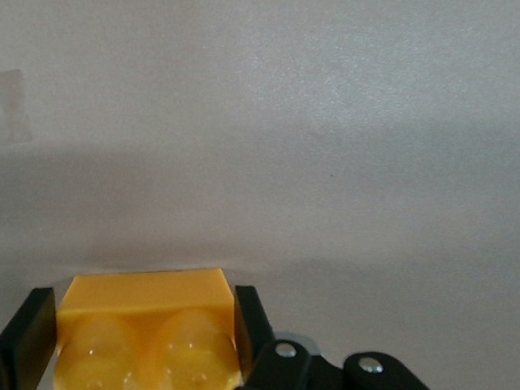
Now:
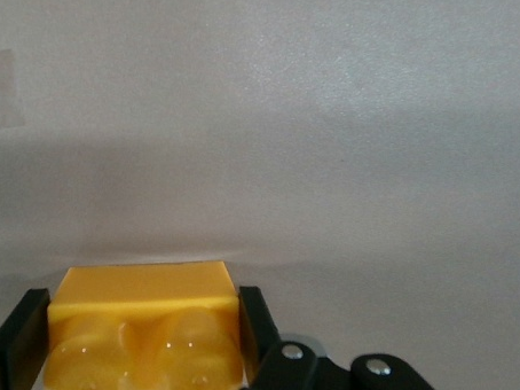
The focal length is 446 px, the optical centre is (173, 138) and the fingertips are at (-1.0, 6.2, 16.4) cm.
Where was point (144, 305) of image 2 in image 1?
[147, 309]
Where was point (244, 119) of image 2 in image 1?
[239, 136]
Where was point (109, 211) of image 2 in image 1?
[112, 222]
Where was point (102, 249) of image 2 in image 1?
[105, 258]
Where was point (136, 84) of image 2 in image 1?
[137, 102]
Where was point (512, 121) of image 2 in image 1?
[493, 138]
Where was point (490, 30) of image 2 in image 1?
[471, 53]
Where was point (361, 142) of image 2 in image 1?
[349, 158]
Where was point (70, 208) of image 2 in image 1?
[74, 219]
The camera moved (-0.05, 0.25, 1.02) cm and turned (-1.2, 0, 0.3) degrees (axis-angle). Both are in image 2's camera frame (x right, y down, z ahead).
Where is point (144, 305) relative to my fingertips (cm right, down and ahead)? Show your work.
Same point in image 1: (147, 309)
Lens distortion: small
Corrected for the turn = (147, 309) rotated by (1.2, 0, -0.3) degrees = (148, 299)
Shift in y = 299 - 305 = -6 px, too small to triangulate
Depth by eye ≈ 14.2 cm
Right of the camera = (x - centre x) * depth / focal length = (144 - 173) * 14.2 / 446 = -0.9 cm
Down from the camera = (y - centre y) * depth / focal length = (305 - 138) * 14.2 / 446 = 5.3 cm
Offset = (right, down, depth) - fingertips = (-0.9, 5.3, 14.2) - (-1.0, 6.2, 16.4) = (0.1, -0.9, -2.2) cm
Between the fingers? maybe
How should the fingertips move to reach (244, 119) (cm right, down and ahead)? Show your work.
Same point in image 1: (239, 136)
Lens distortion: small
Corrected for the turn = (239, 136) rotated by (1.2, 0, -0.3) degrees = (239, 126)
Shift in y = 126 - 119 = 7 px, too small to triangulate
Depth by eye ≈ 17.7 cm
Right of the camera = (x - centre x) * depth / focal length = (244 - 173) * 17.7 / 446 = 2.8 cm
Down from the camera = (y - centre y) * depth / focal length = (119 - 138) * 17.7 / 446 = -0.8 cm
Offset = (right, down, depth) - fingertips = (2.8, -0.8, 17.7) - (-1.0, 6.2, 16.4) = (3.8, -7.0, 1.3) cm
Between the fingers? no
